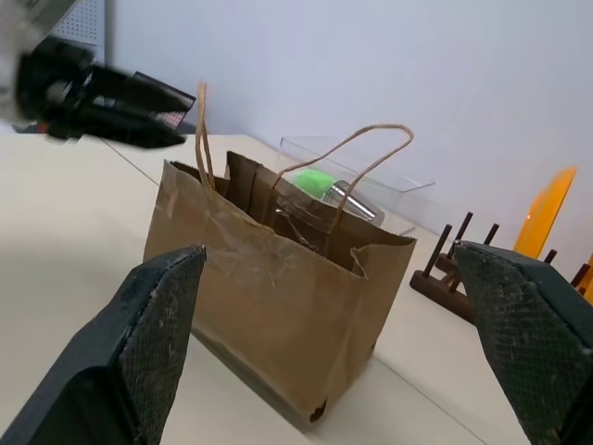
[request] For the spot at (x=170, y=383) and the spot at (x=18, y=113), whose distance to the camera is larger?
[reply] spot at (x=18, y=113)
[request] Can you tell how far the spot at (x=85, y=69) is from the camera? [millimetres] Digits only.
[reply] 234
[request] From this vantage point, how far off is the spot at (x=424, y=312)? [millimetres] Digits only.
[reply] 437
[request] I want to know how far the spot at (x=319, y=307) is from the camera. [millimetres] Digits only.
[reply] 224
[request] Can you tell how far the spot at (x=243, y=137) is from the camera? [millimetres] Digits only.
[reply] 907
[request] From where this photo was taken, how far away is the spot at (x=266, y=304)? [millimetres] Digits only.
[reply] 242
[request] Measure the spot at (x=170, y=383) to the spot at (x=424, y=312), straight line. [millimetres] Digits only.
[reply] 412
